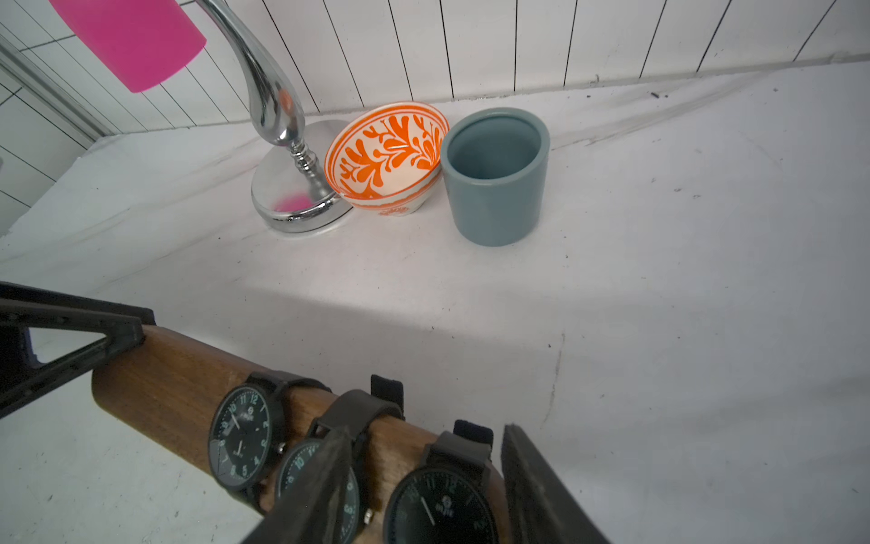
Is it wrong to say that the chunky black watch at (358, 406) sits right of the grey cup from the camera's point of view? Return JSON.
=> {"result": "yes"}
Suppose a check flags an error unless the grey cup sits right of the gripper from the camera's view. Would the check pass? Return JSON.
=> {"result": "yes"}
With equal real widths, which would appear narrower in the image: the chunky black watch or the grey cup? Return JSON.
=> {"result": "the grey cup"}
